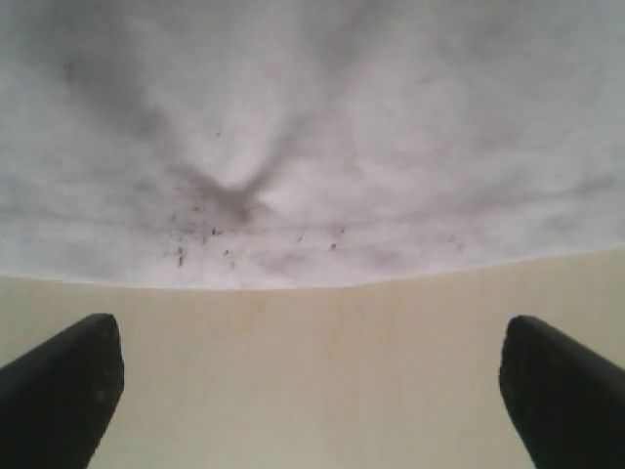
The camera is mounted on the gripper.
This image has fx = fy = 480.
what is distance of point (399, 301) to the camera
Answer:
Approximately 165 mm.
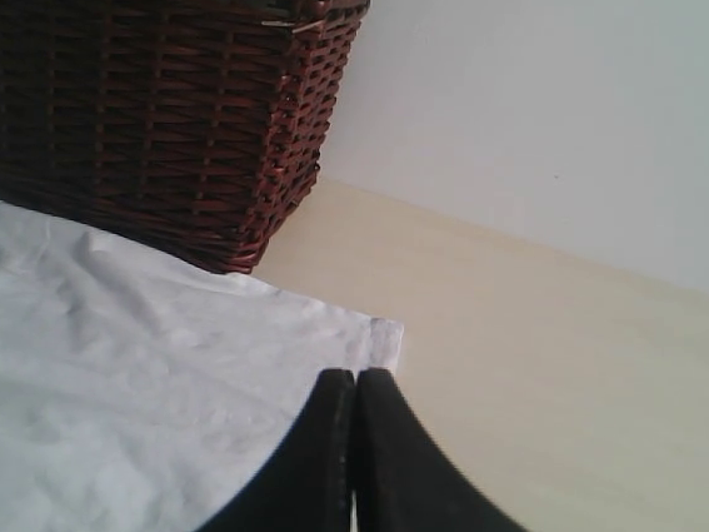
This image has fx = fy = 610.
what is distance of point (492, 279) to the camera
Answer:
Approximately 581 mm.
